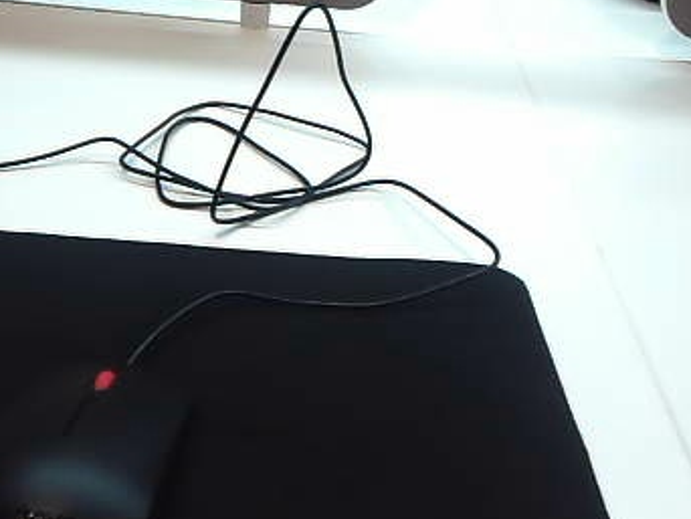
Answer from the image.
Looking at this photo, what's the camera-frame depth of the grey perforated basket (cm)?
I can't answer that: there isn't a grey perforated basket in the photo.
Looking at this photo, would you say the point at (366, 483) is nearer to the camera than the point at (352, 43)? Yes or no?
yes
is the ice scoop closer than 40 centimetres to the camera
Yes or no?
This photo doesn't show any ice scoop.
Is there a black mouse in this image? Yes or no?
yes
